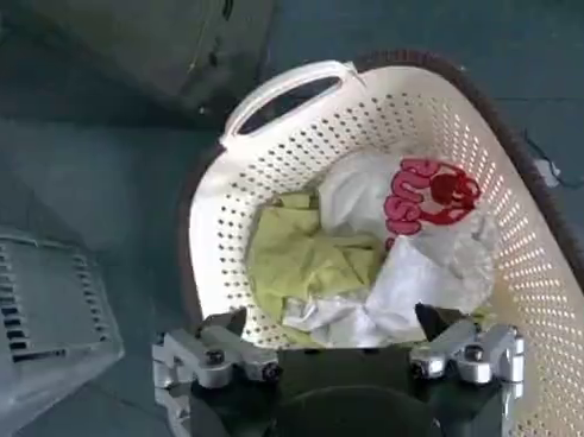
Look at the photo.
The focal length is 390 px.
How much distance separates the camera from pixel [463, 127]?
41.2cm, roughly.
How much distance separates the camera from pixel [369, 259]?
48.3cm, roughly.
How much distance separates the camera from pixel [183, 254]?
51.4cm, roughly.
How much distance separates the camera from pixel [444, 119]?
44.5cm, roughly.
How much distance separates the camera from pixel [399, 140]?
55.4cm, roughly.
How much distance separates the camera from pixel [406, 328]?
44.7cm, roughly.
